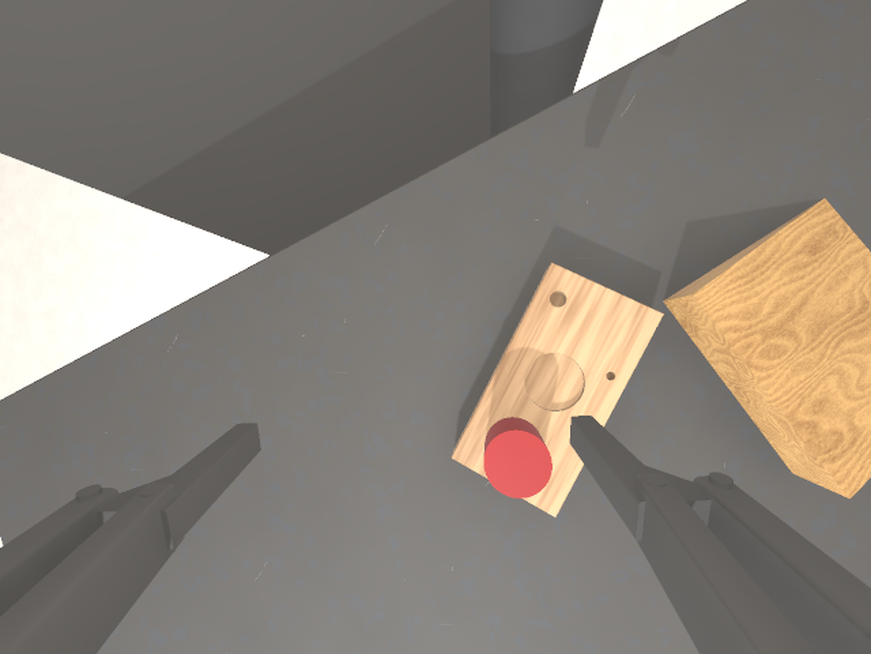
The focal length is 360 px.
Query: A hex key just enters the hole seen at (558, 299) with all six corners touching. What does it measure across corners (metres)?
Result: 0.009m
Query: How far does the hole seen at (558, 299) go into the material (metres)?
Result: 0.008m
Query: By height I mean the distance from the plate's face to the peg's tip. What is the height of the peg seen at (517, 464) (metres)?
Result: 0.030m
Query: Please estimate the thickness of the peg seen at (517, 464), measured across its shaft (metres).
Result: 0.033m
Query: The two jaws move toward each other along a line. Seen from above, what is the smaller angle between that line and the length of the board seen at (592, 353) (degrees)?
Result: 61°
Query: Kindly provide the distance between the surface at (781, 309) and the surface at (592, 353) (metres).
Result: 0.096m
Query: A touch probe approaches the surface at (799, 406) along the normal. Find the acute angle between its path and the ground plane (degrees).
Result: 72°
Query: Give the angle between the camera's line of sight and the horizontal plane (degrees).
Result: 81°
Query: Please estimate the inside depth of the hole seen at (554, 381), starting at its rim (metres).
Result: 0.004m
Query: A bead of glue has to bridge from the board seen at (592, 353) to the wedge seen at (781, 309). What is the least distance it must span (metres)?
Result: 0.011m
